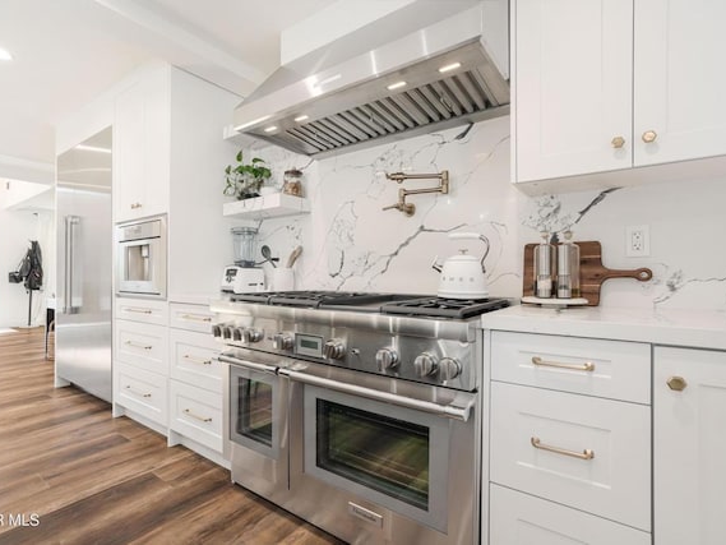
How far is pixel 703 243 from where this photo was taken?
1.36 meters

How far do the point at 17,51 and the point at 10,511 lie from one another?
274 centimetres

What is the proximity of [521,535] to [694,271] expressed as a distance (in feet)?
3.61

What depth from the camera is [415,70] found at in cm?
144

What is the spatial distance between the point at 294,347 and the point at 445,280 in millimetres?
696

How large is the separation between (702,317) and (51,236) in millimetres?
9924

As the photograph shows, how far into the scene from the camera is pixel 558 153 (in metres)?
1.32

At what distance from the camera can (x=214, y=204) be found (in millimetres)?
2617

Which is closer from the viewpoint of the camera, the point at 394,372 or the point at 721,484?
the point at 721,484

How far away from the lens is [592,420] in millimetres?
1032

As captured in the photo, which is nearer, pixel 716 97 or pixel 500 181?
pixel 716 97

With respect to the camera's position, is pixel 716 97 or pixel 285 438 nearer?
pixel 716 97

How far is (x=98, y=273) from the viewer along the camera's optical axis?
2.98 m

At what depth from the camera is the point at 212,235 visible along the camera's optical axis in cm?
260

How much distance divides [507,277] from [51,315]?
5.62 m

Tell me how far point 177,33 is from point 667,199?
254 cm

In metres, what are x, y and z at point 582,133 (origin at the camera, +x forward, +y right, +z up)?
(1.28, 0.74, 0.47)

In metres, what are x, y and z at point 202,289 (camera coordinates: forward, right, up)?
(2.53, -1.10, -0.11)

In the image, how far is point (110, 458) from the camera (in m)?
2.11

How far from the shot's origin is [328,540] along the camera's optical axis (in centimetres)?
150

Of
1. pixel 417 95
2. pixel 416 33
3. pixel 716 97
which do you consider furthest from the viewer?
pixel 417 95

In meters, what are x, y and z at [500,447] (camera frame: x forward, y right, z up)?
(1.17, 0.43, -0.54)

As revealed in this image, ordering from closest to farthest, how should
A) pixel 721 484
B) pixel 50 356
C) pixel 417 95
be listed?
pixel 721 484 < pixel 417 95 < pixel 50 356
